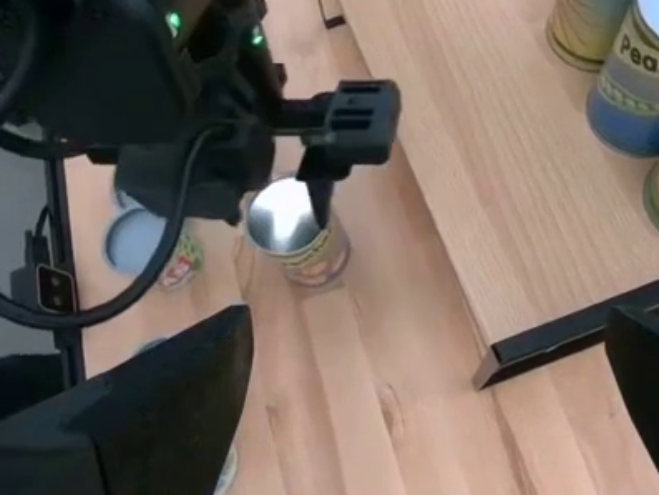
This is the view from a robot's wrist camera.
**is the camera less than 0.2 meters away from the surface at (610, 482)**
no

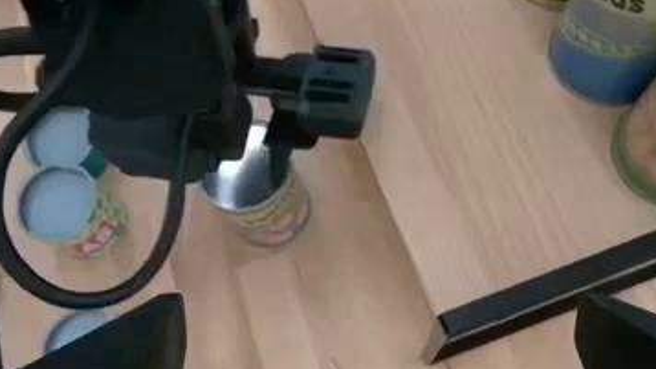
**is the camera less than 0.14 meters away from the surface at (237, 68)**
no

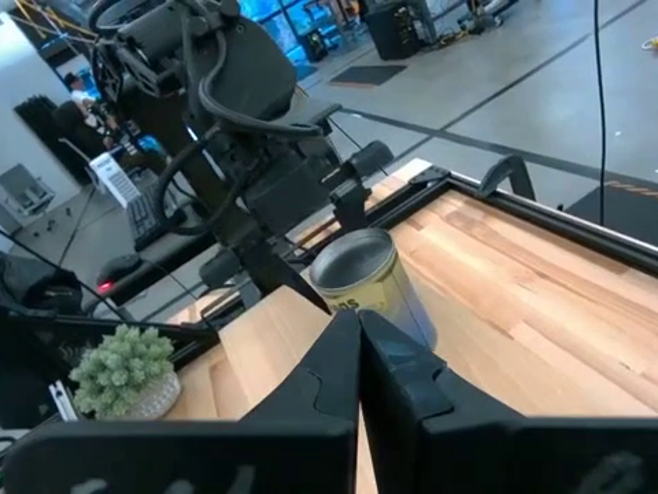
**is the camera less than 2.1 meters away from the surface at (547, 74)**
no

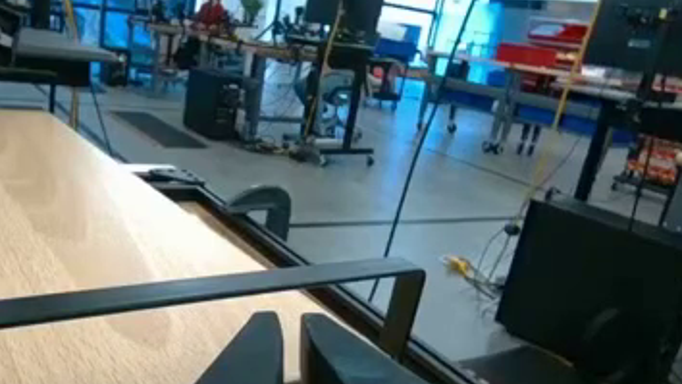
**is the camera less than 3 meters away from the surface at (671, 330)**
yes

